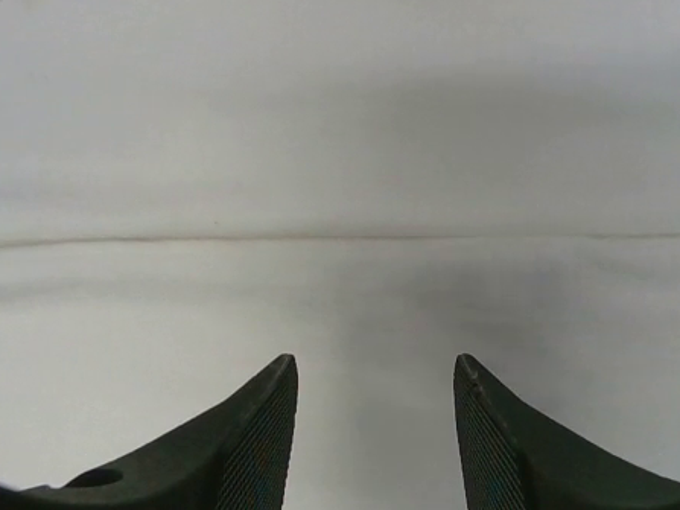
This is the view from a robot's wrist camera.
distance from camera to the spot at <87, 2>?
Roughly 18.7 centimetres.
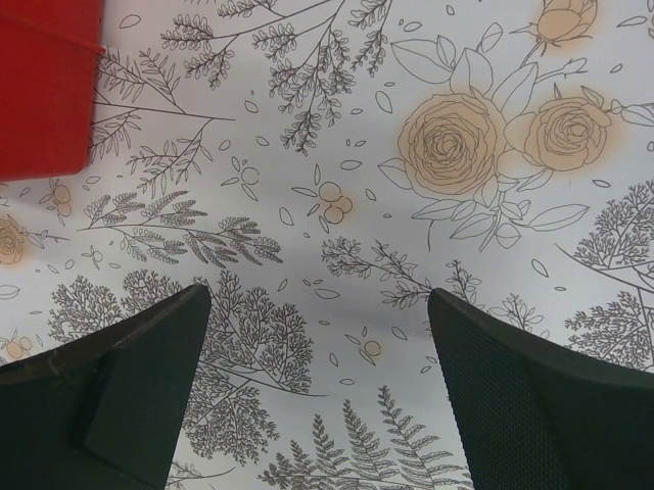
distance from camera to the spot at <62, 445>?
Roughly 6.8 centimetres.
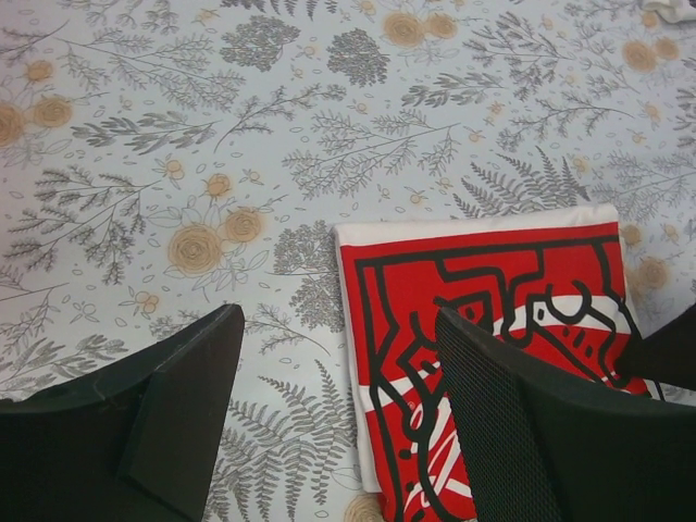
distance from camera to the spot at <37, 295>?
Roughly 30.1 centimetres.
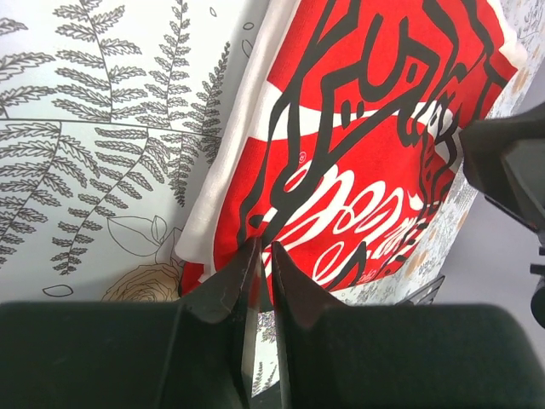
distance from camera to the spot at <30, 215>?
Roughly 9.2 centimetres.
